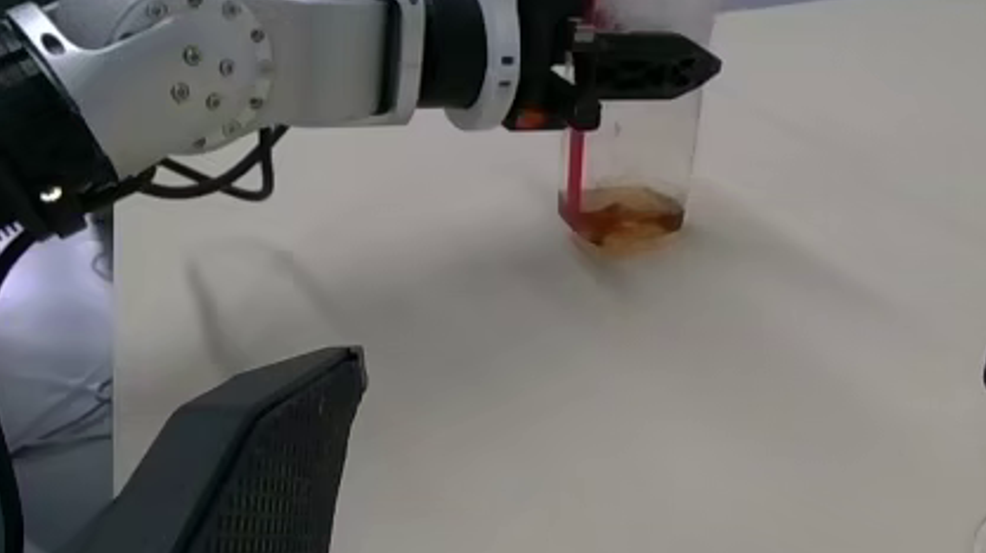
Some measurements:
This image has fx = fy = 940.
Query: Estimate the actual length of the drink at (620, 218). Roughly is fine.
Result: 56mm
Query: Tell me the width of the drink at (620, 218) in the real world. Roughly is fine.
Result: 31mm
Query: How far back from the lens is the drink at (620, 218)? Roughly is fine.
Result: 442mm
